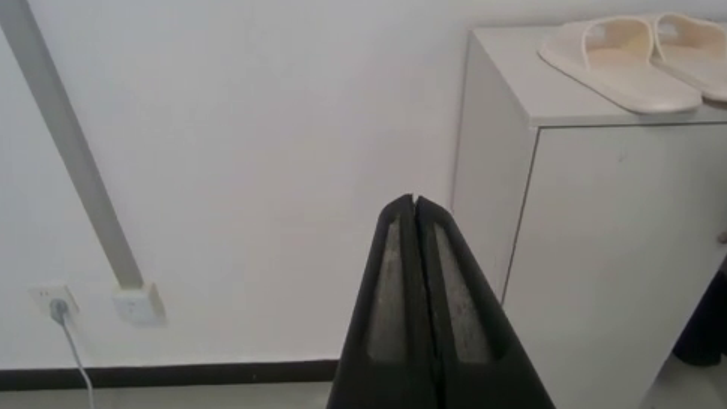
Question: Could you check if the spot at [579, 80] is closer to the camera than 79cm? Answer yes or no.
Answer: Yes

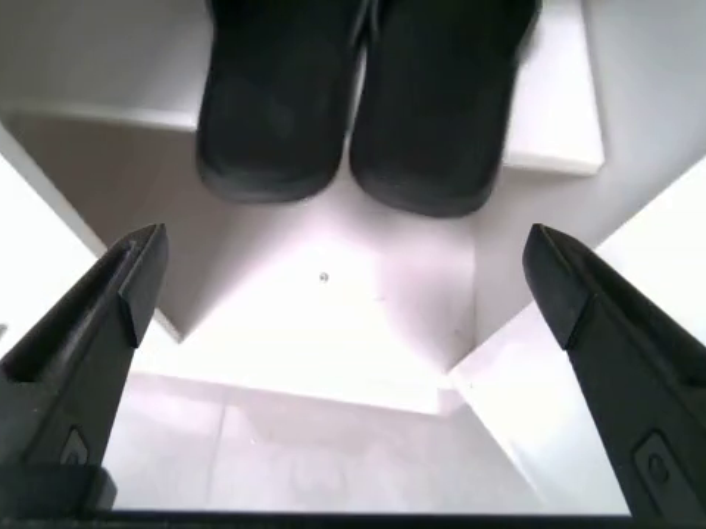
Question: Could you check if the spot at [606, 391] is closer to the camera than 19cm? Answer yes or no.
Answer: Yes

